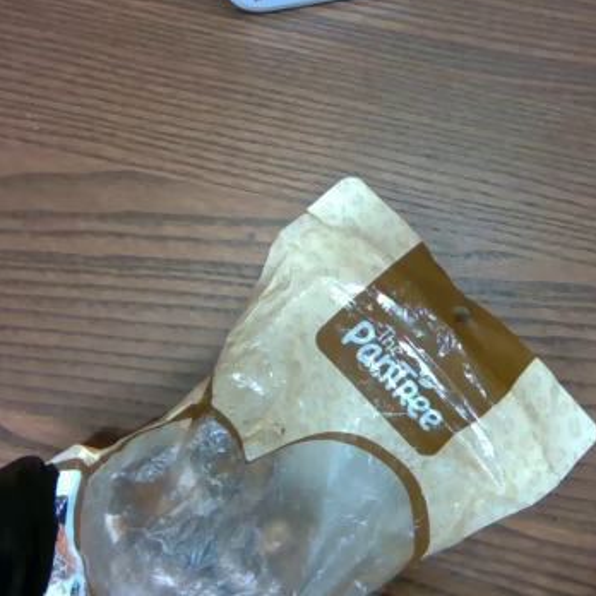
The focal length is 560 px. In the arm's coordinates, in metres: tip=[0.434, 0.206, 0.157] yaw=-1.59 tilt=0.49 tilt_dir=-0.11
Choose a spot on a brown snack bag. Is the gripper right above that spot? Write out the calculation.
Brown snack bag: at (379, 427)
Where the gripper would land: (335, 390)
Gap right in the picture ~ 0.017 m
Gap up in the picture ~ -0.015 m
Picture right, in the arm's axes = (cos(yaw), sin(yaw)) = (cos(-1.59), sin(-1.59)) = (-0.019, -1.000)
Picture up, in the arm's axes = (-sin(yaw), cos(yaw)) = (1.000, -0.019)
Move = gap right * picture right + gap up * picture up = 0.017 * (-0.019, -1.000) + (-0.015) * (1.000, -0.019) = (-0.015, -0.017) m
Goal = tip + move = (0.434, 0.206) + (-0.015, -0.017) = (0.419, 0.189) m
Length of the move = sqrt((-0.015)**2 + (-0.017)**2) = 0.023 m
Lined up (within 0.02 m)? 0.023 >= 0.02, so no
